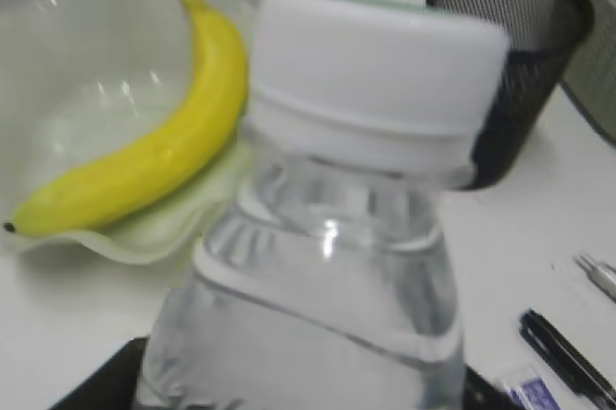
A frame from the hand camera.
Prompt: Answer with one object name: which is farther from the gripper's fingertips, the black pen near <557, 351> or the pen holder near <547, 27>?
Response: pen holder

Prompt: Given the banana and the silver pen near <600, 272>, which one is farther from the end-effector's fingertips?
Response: silver pen

